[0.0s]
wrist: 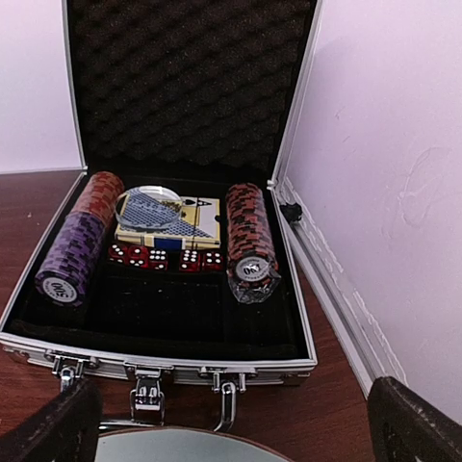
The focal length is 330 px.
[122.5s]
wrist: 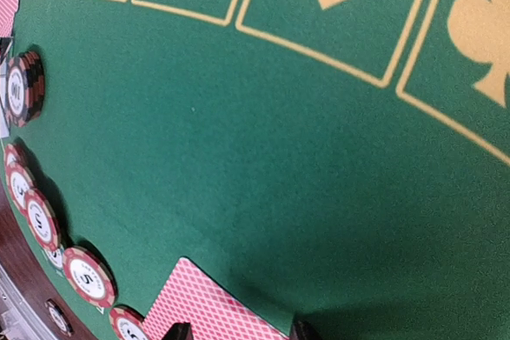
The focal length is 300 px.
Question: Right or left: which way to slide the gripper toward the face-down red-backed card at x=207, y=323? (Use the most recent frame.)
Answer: left

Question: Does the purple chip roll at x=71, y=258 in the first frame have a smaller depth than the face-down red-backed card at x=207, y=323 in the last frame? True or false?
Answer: False

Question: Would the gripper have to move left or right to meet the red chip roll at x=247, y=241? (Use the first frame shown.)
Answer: right

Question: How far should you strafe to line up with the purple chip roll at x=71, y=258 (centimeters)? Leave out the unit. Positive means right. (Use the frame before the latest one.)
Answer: -11.4

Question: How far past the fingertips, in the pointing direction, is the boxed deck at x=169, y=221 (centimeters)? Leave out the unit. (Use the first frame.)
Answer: 19.6

